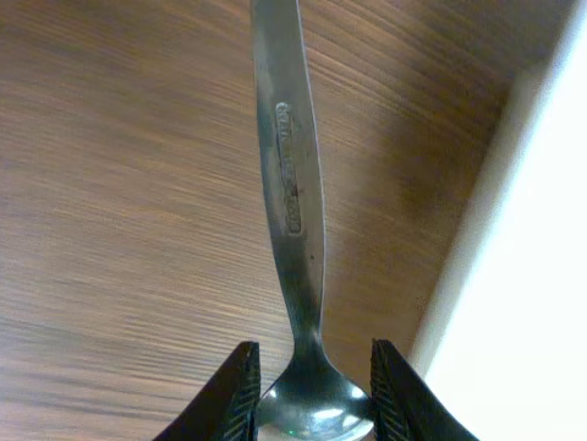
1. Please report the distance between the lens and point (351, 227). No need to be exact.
Roughly 7 in
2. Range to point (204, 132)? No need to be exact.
Roughly 6 in
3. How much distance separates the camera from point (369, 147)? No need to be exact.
Roughly 7 in
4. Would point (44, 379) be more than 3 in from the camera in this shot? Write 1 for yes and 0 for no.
1
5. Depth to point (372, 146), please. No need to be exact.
Roughly 7 in
